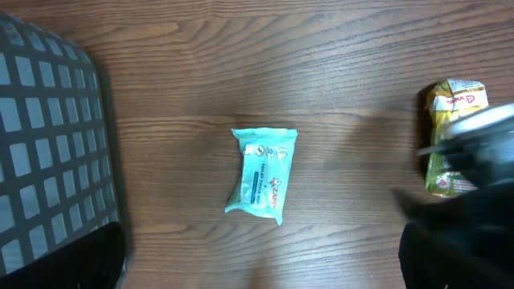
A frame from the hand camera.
How far off is the teal packet seen at 267,144 from the hand's fingertips? Tell me briefly.
=> Looks like 0.251 m.
How far must the jaws travel forward to reach the level of the yellow packet seen at 458,96? Tell me briefly.
=> About 0.224 m along the axis.
To center the gripper on the yellow packet seen at 458,96, go left or right? Tell me briefly.
=> Should be right.
